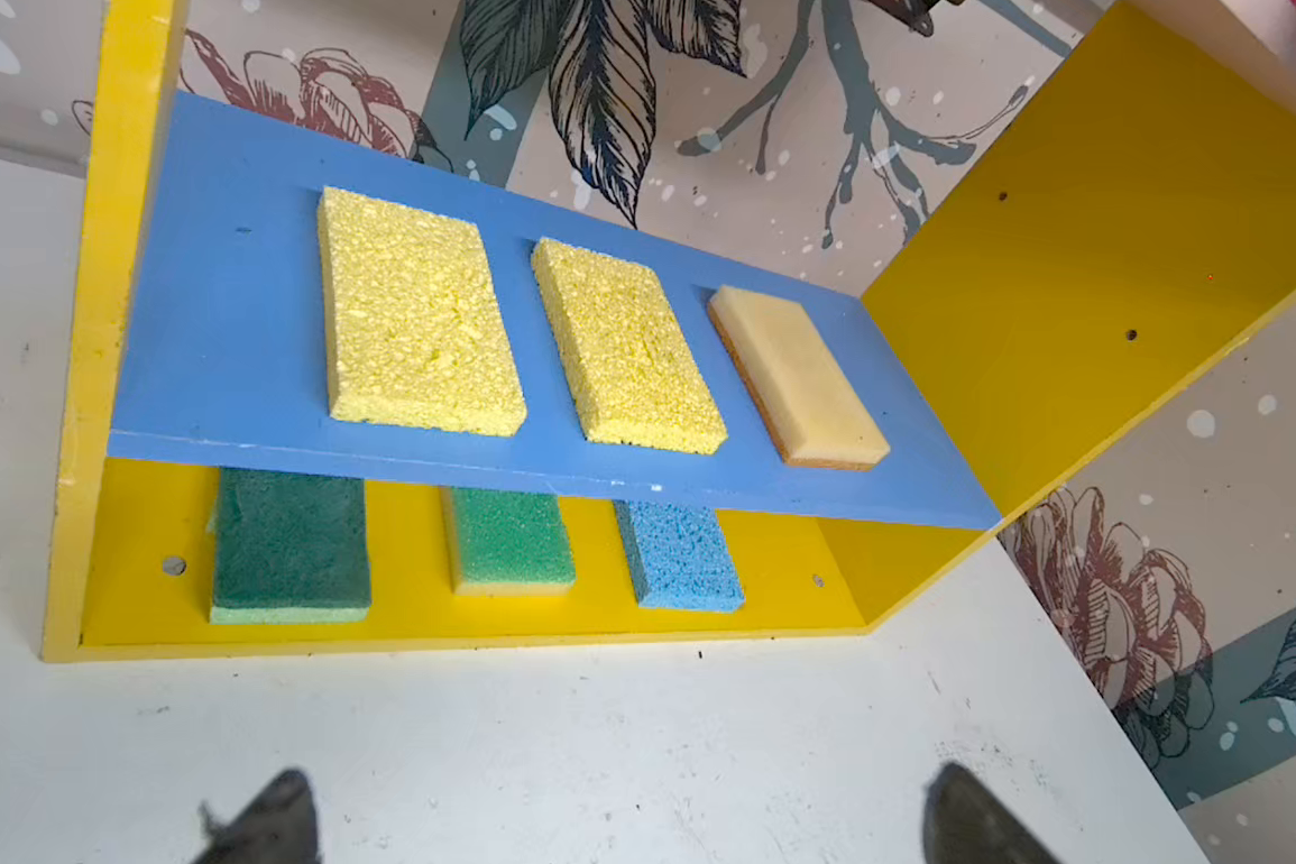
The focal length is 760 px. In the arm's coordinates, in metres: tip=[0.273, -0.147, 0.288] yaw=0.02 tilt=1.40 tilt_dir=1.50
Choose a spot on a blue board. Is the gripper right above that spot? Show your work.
Blue board: at (228, 357)
Spot straight below the gripper: below the image
Error right in the image: about -0.091 m
Error up in the image: about 0.178 m
Image right, in the arm's axes = (cos(yaw), sin(yaw)) = (cos(0.02), sin(0.02)) = (1.000, 0.020)
Image up, in the arm's axes = (-sin(yaw), cos(yaw)) = (-0.020, 1.000)
Move = error right * image right + error up * image up = -0.091 * (1.000, 0.020) + 0.178 * (-0.020, 1.000) = (-0.095, 0.176) m
Target = tip + move = (0.273, -0.147) + (-0.095, 0.176) = (0.178, 0.029) m
Distance to move = sqrt((-0.095)^2 + 0.176^2) = 0.200 m
Lined up (within 0.02 m)? 0.200 >= 0.02, so no
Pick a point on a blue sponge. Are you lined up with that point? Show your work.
Blue sponge: at (683, 576)
Spot straight below the gripper: below the image
Error right in the image: about 0.182 m
Error up in the image: about 0.262 m
Image right, in the arm's axes = (cos(yaw), sin(yaw)) = (cos(0.02), sin(0.02)) = (1.000, 0.020)
Image up, in the arm's axes = (-sin(yaw), cos(yaw)) = (-0.020, 1.000)
Move = error right * image right + error up * image up = 0.182 * (1.000, 0.020) + 0.262 * (-0.020, 1.000) = (0.177, 0.266) m
Target = tip + move = (0.273, -0.147) + (0.177, 0.266) = (0.450, 0.119) m
Distance to move = sqrt(0.177^2 + 0.266^2) = 0.320 m
Lined up (within 0.02 m)? 0.320 >= 0.02, so no
